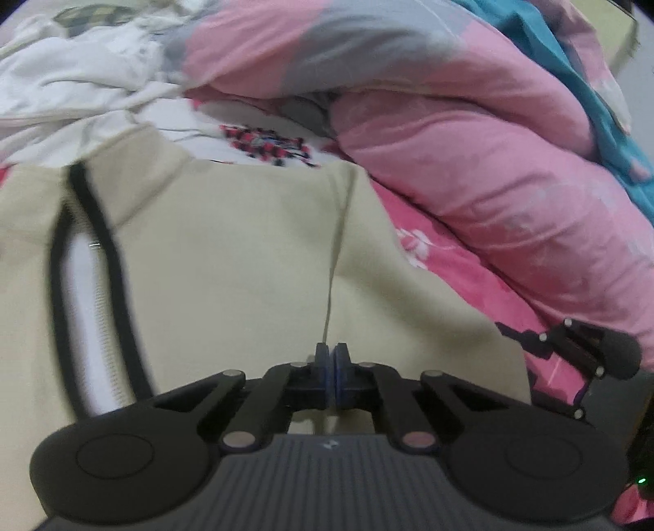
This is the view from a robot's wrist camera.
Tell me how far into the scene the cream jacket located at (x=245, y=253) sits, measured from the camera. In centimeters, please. About 18.2 centimeters from the camera.
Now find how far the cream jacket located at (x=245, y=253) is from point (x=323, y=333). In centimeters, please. It's about 6.9 centimeters.
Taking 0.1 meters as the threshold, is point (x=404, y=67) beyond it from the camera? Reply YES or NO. YES
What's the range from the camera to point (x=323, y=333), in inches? The depth is 6.2 inches.
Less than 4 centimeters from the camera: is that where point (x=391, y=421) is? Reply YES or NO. NO
